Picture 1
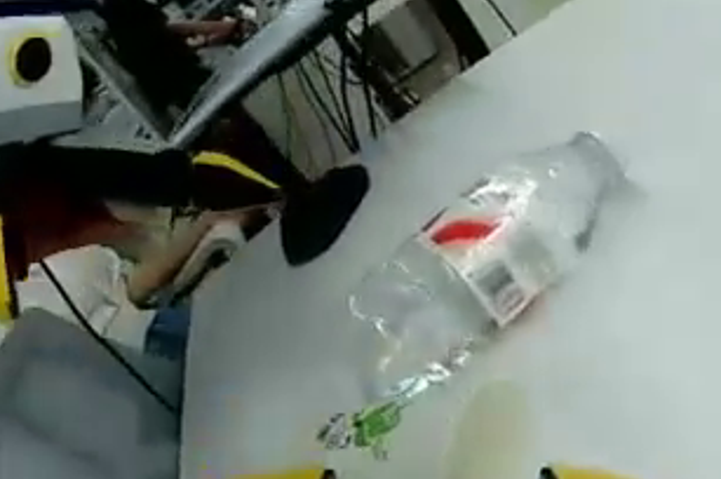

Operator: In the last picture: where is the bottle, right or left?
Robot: right
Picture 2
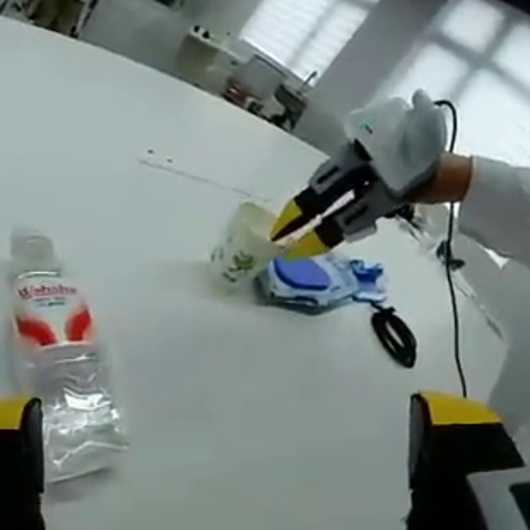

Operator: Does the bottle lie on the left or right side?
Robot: left
